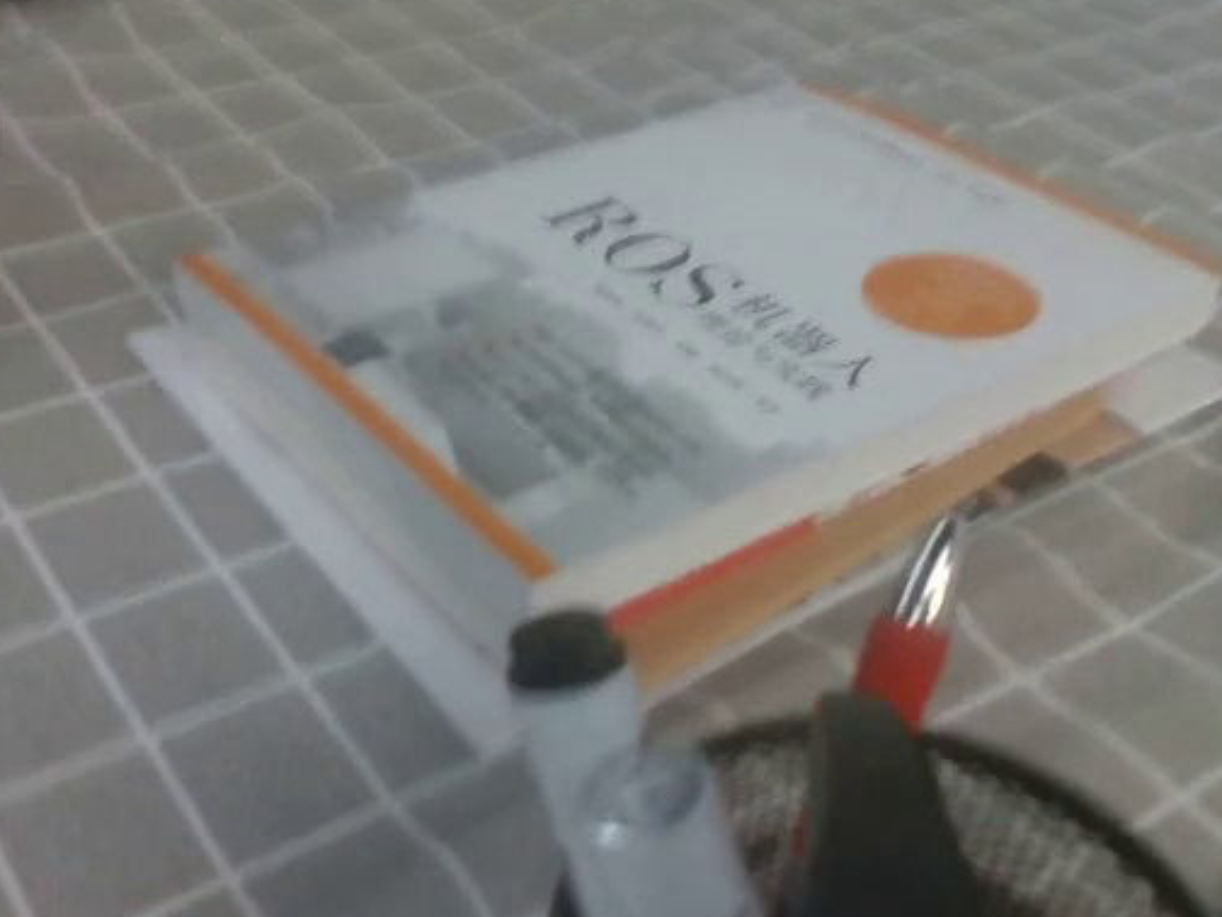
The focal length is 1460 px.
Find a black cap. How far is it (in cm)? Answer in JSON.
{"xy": [558, 651], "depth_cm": 18.1}
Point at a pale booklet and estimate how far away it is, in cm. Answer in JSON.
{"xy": [580, 374], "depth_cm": 39.9}
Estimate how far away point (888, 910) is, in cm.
7.9
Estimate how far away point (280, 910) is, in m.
0.309
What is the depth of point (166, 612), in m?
0.381
